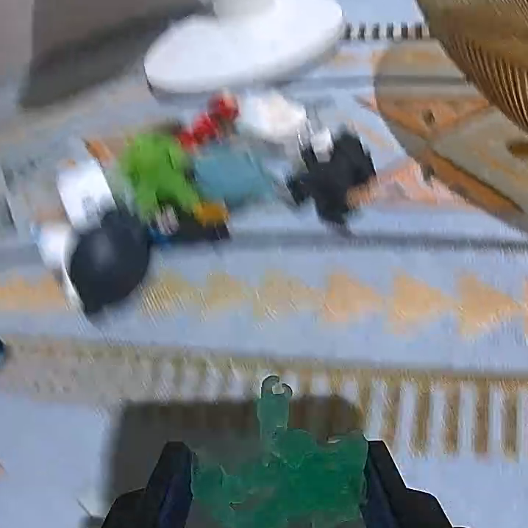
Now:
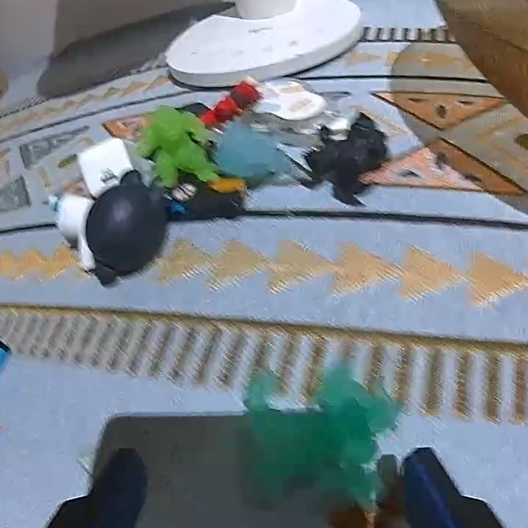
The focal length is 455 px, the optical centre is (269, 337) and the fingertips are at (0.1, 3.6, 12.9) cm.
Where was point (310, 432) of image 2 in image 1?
[299, 474]
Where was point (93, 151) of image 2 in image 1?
[72, 173]
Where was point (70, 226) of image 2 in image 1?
[53, 259]
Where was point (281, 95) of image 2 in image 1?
[261, 106]
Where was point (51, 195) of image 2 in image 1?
[32, 224]
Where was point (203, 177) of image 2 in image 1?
[184, 202]
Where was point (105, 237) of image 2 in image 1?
[88, 271]
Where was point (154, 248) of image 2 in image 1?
[138, 279]
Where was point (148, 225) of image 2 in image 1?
[131, 256]
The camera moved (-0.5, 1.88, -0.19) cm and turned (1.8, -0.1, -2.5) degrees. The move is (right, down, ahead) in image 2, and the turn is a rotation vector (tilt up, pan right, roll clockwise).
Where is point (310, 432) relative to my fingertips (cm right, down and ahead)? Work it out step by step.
Same point in image 1: (299, 474)
Lens distortion: small
Corrected for the turn = (299, 474) rotated by (-1.8, 0.1, 2.5) degrees = (294, 491)
Disparity in y = 491 - 432 = 59 px
Pixels from centre = 491 - 337 = 154 px
Depth = (focal length * move down - pixels from centre * move ahead) / disparity = (455 * 1.88 - 154 * (-0.19)) / 59 = (855.4 - (-29.26)) / 59 = 884.66 / 59 = 15.0 cm
Right of the camera = (x - centre x) * depth / focal length = (310 - 269) * 15.0 / 455 = 1.4 cm
Down from the camera = (y - centre y) * depth / focal length = (432 - 337) * 15.0 / 455 = 3.1 cm
Offset = (right, down, depth) - fingertips = (1.4, 3.1, 15.0) - (0.1, 3.6, 12.9) = (1.3, -0.5, 2.1) cm
Between the fingers? no
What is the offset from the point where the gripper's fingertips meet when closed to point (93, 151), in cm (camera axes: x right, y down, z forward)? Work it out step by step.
Same point in image 1: (72, 173)
Lens distortion: too large to triangulate
Estimated depth ≈ 21.2 cm
Right of the camera ≈ -9.3 cm
Down from the camera ≈ -9.8 cm
Offset = (right, down, depth) - fingertips = (-9.3, -9.8, 21.2) - (0.1, 3.6, 12.9) = (-9.4, -13.4, 8.3) cm
Between the fingers? no
